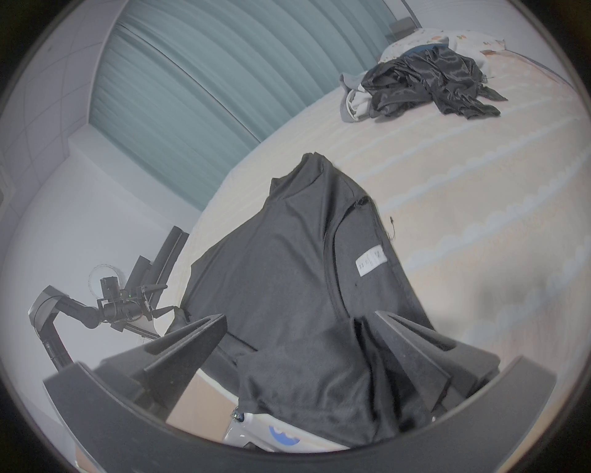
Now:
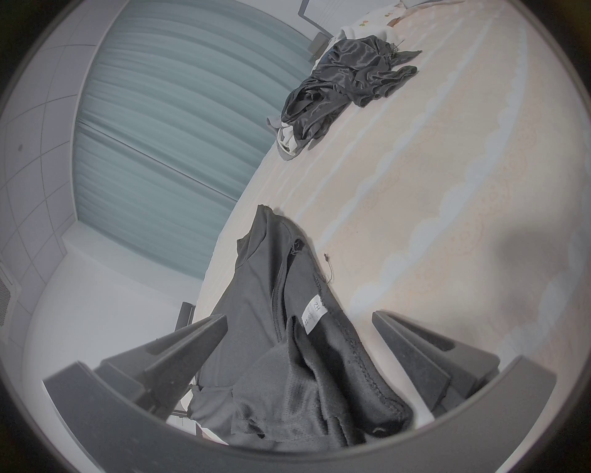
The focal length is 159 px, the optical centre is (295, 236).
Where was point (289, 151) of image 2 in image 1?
[353, 115]
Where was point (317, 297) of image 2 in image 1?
[378, 247]
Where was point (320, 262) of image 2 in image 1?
[382, 221]
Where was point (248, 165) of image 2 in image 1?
[284, 111]
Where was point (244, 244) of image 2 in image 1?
[281, 184]
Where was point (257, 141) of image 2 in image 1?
[303, 90]
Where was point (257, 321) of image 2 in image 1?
[294, 257]
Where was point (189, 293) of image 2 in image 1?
[184, 219]
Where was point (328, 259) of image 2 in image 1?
[392, 221]
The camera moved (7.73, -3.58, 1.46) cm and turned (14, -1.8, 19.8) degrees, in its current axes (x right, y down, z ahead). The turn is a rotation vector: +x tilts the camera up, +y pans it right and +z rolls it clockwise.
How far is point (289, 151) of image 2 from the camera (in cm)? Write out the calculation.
Match in image 1: (353, 115)
Lens distortion: too large to triangulate
Depth by eye: about 38.8 cm
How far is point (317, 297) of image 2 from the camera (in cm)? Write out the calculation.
Match in image 1: (378, 247)
Lens distortion: too large to triangulate
Depth by eye: about 13.3 cm
